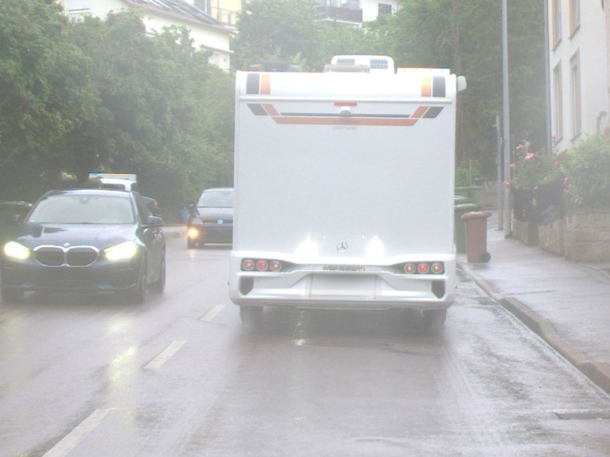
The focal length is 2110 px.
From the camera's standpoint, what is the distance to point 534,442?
1237 cm

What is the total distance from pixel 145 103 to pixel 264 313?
115 feet

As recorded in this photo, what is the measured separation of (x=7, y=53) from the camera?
3114 cm

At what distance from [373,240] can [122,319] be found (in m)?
4.02

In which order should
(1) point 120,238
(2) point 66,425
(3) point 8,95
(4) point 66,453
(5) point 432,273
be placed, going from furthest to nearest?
(3) point 8,95
(1) point 120,238
(5) point 432,273
(2) point 66,425
(4) point 66,453

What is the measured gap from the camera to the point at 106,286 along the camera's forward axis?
26.8 metres

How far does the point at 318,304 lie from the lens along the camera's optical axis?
2036cm

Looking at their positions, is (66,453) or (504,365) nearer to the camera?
(66,453)

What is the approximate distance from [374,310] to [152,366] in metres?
3.63

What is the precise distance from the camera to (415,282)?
20.3m

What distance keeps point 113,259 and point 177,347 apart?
280 inches

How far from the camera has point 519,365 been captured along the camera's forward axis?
58.1ft

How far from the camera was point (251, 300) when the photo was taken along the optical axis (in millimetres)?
20385

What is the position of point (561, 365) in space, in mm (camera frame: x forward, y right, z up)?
(17712, 2161, -1149)

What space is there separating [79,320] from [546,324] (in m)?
5.13

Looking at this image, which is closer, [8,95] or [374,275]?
[374,275]

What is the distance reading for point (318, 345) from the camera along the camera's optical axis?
20.4 m

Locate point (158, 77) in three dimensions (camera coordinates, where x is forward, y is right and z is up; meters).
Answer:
(56.29, -3.90, 4.02)

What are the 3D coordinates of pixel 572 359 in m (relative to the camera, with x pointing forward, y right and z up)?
(18.82, 2.39, -1.17)

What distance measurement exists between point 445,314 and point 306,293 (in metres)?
1.37

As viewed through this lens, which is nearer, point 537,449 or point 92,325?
point 537,449

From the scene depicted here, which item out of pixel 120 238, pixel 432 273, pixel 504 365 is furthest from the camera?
pixel 120 238

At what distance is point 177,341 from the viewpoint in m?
19.9
